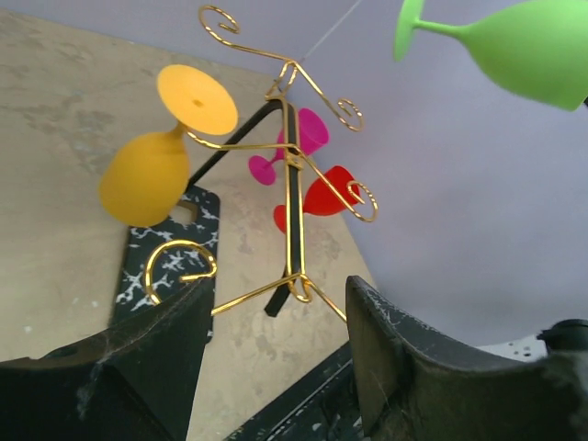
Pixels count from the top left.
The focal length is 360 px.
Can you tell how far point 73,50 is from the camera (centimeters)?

58.3 cm, roughly.

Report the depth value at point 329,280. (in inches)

About 30.8 in.

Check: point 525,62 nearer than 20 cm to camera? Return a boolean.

False

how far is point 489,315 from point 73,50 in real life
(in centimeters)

The distance is about 95.7 cm.

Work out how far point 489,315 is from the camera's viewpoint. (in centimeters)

About 78.9 cm from the camera.

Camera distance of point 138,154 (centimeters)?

34.2 cm or so.

